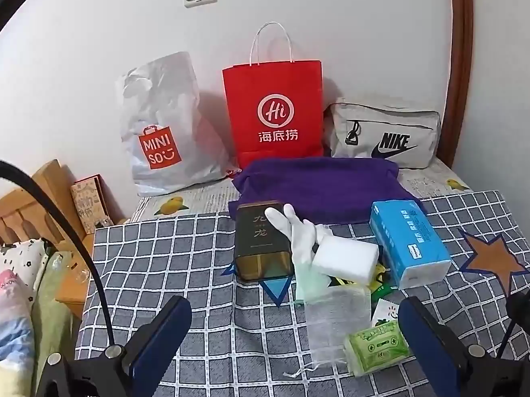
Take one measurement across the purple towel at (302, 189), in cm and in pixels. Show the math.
Physical size ≈ 36.9 cm
Edge pixels: (236, 188), (409, 192)
Size in pixels = √((409 - 236)² + (192 - 188)²) = 173 px
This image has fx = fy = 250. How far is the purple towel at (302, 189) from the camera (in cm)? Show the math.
Distance from the camera = focal length · physical size / size in pixels = 250 · 36.9 / 173 = 53.3 cm
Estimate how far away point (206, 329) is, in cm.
30.0
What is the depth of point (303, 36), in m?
0.524
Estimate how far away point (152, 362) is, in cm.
6.7
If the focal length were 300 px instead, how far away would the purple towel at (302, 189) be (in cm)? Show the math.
Distance from the camera = focal length · physical size / size in pixels = 300 · 36.9 / 173 = 64.0 cm
